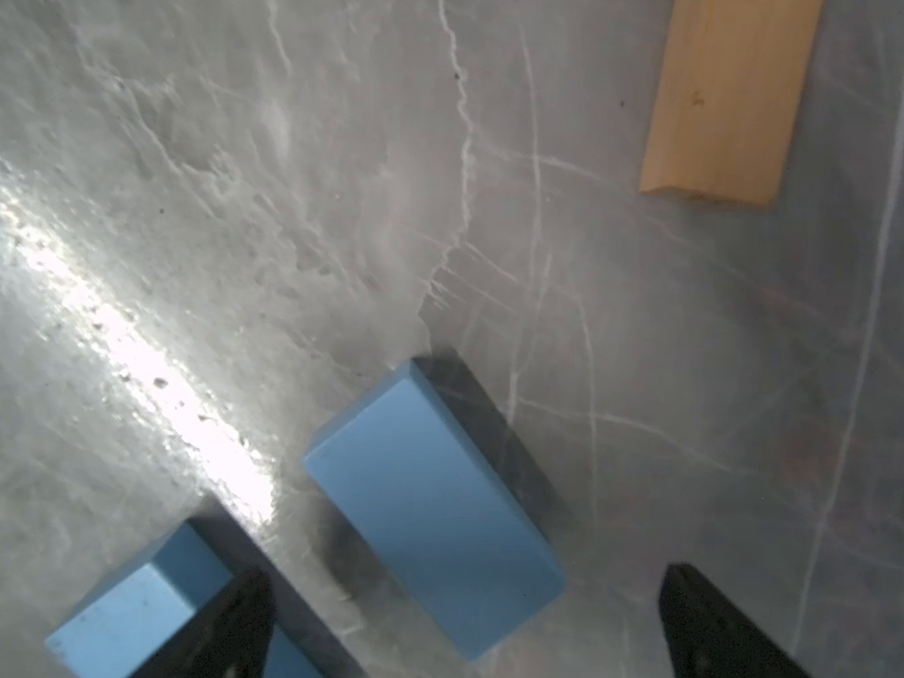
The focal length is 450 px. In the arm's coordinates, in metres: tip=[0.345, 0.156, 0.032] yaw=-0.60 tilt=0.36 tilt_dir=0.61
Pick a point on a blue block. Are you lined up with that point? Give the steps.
Blue block: pixel (437, 506)
Going straight down, the gripper lands at: (462, 583)
Gap right in the image ≈ -0.006 m
Gap up in the image ≈ 0.018 m
Image right, in the arm's axes = (cos(yaw), sin(yaw)) = (cos(-0.60), sin(-0.60)) = (0.825, -0.565)
Image up, in the arm's axes = (-sin(yaw), cos(yaw)) = (0.565, 0.825)
Move = gap right · image right + gap up · image up = -0.006 · (0.825, -0.565) + 0.018 · (0.565, 0.825) = (0.005, 0.018) m
Target = tip + move = (0.345, 0.156) + (0.005, 0.018) = (0.350, 0.174) m
Length of the move = √(0.005² + 0.018²) = 0.019 m
Lined up (within 0.02 m)? 0.019 < 0.02, so yes
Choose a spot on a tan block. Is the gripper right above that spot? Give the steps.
Tan block: pixel (733, 71)
Going straight down, the gripper lands at: (462, 583)
Gap right in the image ≈ 0.054 m
Gap up in the image ≈ 0.101 m
Image right, in the arm's axes = (cos(yaw), sin(yaw)) = (cos(-0.60), sin(-0.60)) = (0.825, -0.565)
Image up, in the arm's axes = (-sin(yaw), cos(yaw)) = (0.565, 0.825)
Move = gap right · image right + gap up · image up = 0.054 · (0.825, -0.565) + 0.101 · (0.565, 0.825) = (0.102, 0.053) m
Target = tip + move = (0.345, 0.156) + (0.102, 0.053) = (0.447, 0.209) m
Length of the move = √(0.102² + 0.053²) = 0.115 m
Lined up (within 0.02 m)? 0.115 ≥ 0.02, so no
